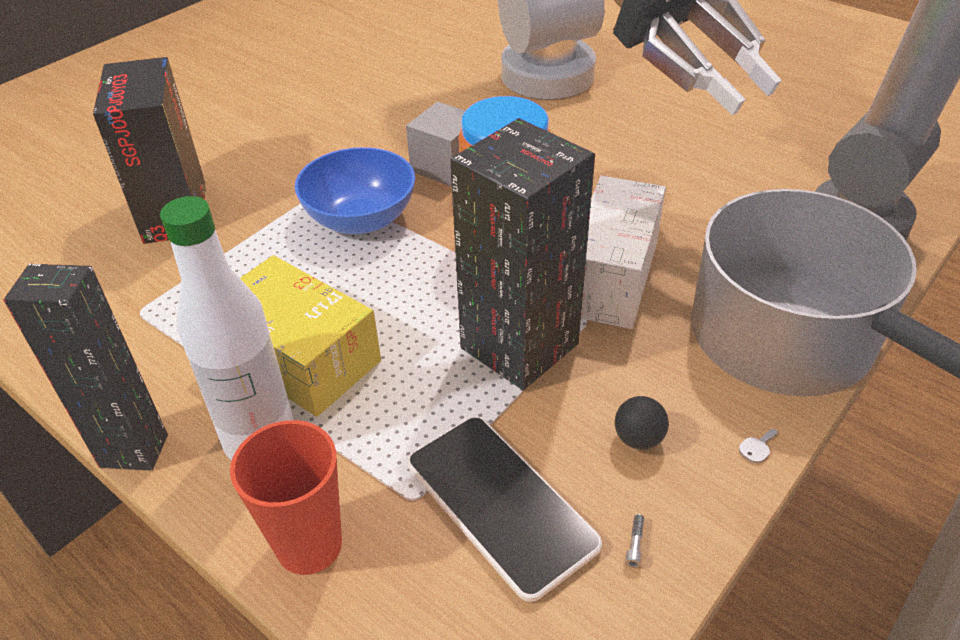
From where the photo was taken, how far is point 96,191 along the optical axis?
0.949 metres

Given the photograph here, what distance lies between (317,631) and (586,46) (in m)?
0.820

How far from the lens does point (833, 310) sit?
78.1 cm

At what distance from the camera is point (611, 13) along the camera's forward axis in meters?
1.250

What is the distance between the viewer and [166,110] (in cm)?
79.5

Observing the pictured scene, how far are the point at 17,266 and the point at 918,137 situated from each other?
0.886 m

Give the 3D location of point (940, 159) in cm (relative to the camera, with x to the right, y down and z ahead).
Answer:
(52.8, -18.4, 96.0)

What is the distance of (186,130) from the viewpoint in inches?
34.91

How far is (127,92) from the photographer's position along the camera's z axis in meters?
0.797

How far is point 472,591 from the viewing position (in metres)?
0.591

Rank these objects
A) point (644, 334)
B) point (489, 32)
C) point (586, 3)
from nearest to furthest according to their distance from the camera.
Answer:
point (644, 334)
point (586, 3)
point (489, 32)

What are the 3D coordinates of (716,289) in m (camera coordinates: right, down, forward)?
(0.198, -0.025, 0.699)

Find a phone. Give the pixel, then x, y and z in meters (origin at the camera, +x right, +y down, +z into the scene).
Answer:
(505, 508), at (0.019, 0.141, 0.626)

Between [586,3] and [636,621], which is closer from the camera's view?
[636,621]

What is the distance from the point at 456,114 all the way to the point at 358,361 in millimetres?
353

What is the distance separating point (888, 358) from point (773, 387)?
136.4 centimetres

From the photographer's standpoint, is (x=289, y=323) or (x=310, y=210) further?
(x=310, y=210)

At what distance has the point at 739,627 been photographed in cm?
145.3
